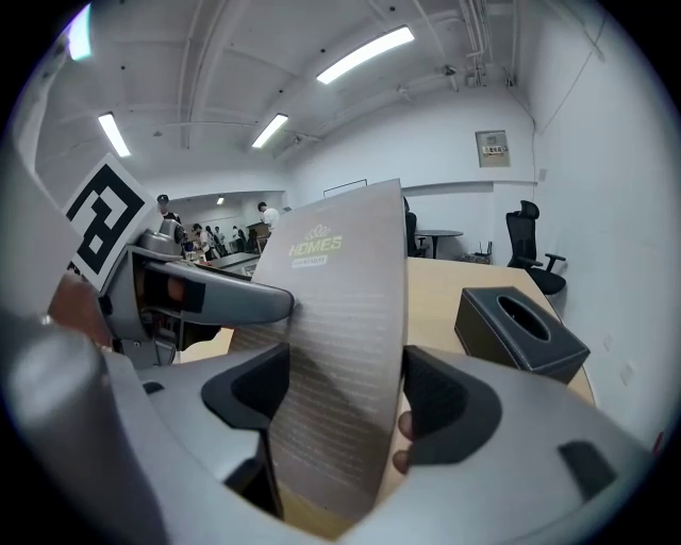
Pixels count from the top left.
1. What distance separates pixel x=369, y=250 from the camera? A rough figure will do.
0.1 m
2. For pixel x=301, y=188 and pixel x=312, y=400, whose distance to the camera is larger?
pixel x=301, y=188
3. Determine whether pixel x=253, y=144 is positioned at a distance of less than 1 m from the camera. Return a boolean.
false
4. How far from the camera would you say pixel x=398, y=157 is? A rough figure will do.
2.4 m
